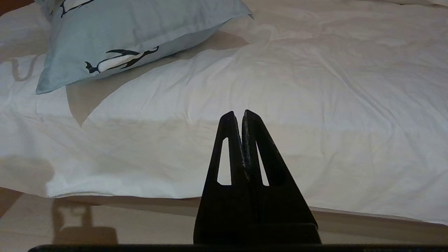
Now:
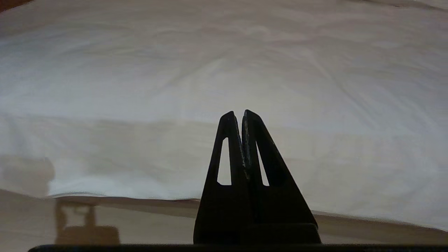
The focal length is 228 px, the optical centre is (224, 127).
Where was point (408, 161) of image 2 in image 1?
[417, 157]
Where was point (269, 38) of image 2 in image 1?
[275, 37]
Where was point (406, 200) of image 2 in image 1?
[414, 197]
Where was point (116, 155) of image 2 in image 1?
[123, 153]
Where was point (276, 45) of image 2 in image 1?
[282, 43]
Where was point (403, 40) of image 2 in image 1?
[408, 37]
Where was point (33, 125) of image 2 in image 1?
[42, 125]
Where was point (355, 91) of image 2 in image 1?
[363, 88]
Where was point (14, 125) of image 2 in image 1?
[23, 125]
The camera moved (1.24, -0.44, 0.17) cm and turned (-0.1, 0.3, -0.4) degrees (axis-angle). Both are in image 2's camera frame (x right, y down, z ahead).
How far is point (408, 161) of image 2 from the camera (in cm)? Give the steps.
Match in image 1: (417, 157)
Lens distortion: small
With the camera's turn undone = (417, 157) rotated by (0.1, -0.3, 0.4) degrees = (415, 158)
Shift in x = 415 - 408 = 7 px, too small to triangulate
Depth ~ 36.8 cm
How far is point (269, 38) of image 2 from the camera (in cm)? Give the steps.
Match in image 1: (275, 37)
Lens distortion: small
With the camera's turn undone = (275, 37) rotated by (0.1, -0.3, 0.4) degrees = (274, 37)
Shift in x = 274 - 269 = 5 px, too small to triangulate
Depth ~ 55.4 cm
